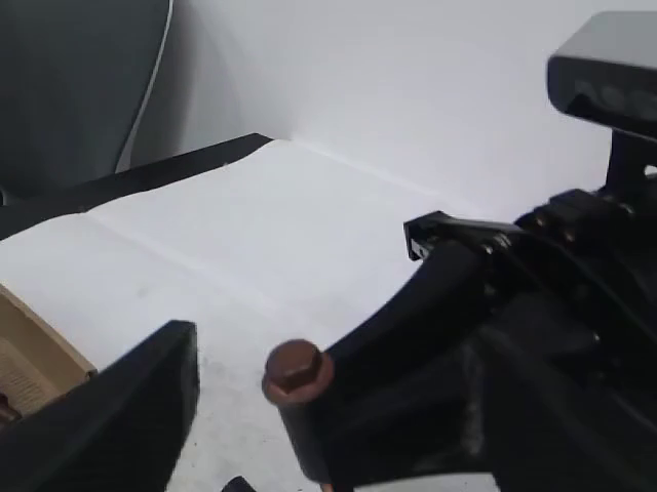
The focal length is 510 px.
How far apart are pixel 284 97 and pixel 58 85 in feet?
1.397

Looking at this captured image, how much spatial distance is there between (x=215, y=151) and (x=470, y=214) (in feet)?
1.304

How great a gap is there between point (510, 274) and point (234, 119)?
82.1 centimetres

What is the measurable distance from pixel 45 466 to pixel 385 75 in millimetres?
746

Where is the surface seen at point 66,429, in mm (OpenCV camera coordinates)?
(-37, 29, 72)

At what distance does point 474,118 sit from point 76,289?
0.539 meters

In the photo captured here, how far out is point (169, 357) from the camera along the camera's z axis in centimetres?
9.9

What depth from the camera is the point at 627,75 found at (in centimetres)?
14.2

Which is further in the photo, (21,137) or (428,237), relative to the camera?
(21,137)

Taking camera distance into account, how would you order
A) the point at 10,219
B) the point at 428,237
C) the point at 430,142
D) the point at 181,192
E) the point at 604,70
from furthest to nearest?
the point at 430,142, the point at 181,192, the point at 10,219, the point at 428,237, the point at 604,70

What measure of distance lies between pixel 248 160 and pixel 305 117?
0.139m

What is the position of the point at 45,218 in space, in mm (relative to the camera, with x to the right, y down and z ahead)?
(-305, -6, 550)

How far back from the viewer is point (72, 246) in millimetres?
508

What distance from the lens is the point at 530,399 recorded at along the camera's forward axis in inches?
3.53

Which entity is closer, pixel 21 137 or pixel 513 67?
pixel 513 67

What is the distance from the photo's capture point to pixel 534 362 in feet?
0.319

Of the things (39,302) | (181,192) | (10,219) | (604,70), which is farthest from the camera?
(181,192)

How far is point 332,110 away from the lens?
81.8 cm

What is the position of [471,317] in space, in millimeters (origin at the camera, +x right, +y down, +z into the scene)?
(44, 29, 159)

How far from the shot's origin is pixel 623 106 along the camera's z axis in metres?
0.152

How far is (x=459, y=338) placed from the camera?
0.516ft

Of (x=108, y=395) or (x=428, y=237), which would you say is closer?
(x=108, y=395)

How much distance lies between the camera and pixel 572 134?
65.1 cm
